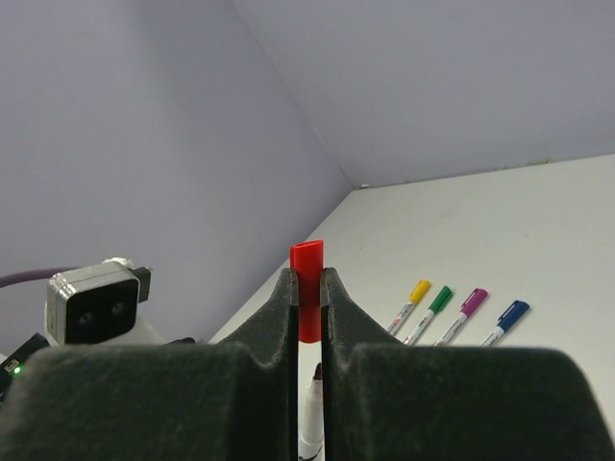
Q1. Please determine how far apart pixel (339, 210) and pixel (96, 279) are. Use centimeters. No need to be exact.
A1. roughly 79 cm

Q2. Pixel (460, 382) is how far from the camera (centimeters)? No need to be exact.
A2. Estimated at 3 cm.

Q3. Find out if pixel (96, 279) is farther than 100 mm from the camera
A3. Yes.

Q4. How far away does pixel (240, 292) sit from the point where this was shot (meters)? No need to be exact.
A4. I'd say 0.89 m.

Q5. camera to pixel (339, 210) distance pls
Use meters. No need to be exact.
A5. Estimated at 0.97 m.

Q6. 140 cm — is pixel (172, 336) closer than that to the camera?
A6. Yes.

